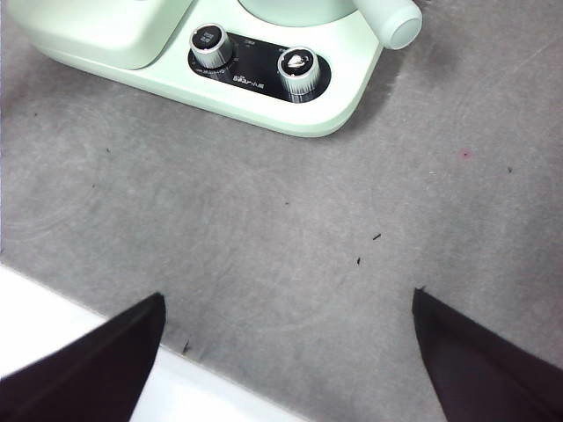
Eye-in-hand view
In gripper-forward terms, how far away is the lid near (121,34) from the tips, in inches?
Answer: 10.7 inches
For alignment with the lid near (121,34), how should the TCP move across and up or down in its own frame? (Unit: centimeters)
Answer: 14.4 centimeters left and 8.9 centimeters up
